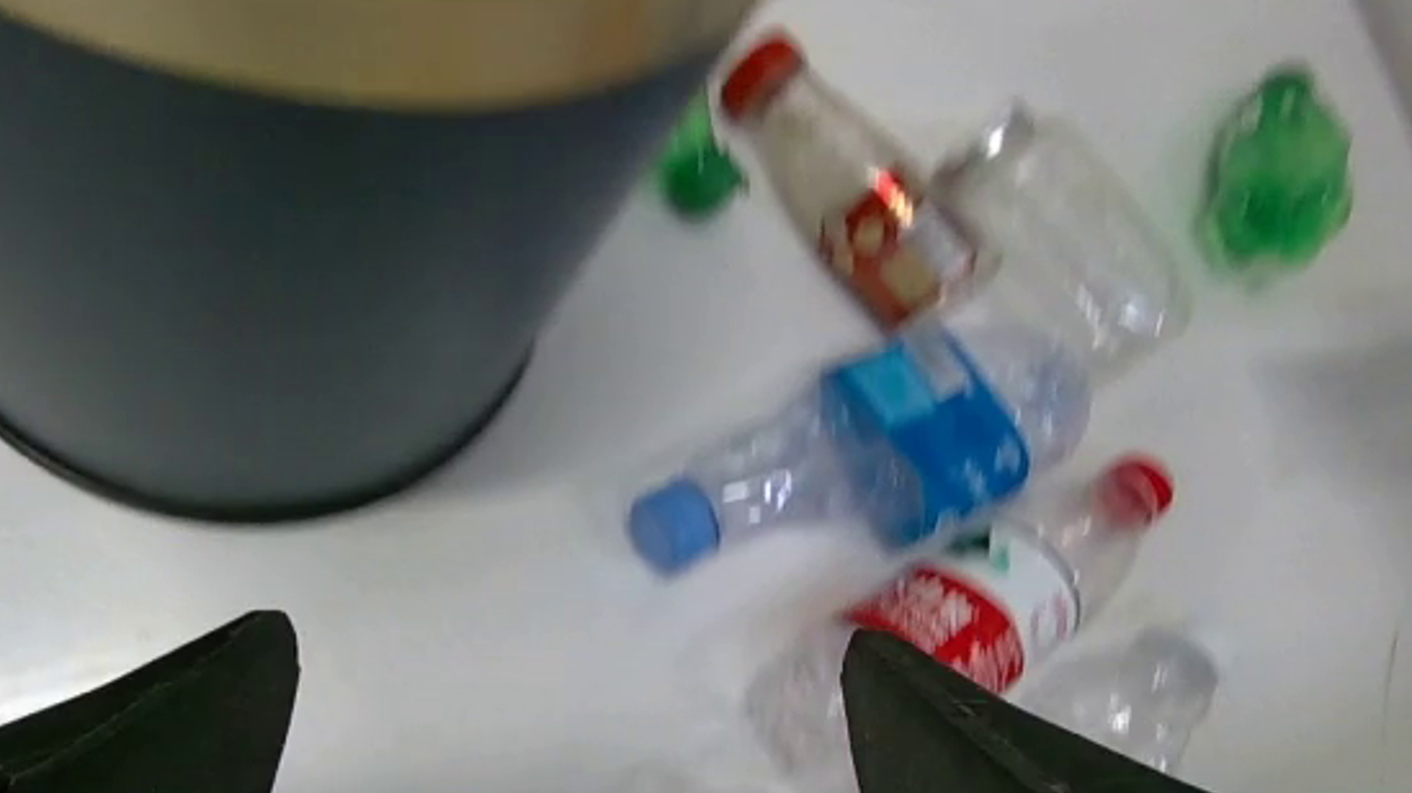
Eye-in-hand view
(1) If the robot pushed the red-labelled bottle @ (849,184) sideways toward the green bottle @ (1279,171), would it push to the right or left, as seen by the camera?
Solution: right
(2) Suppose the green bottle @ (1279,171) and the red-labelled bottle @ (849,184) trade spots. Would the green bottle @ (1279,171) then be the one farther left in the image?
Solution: yes
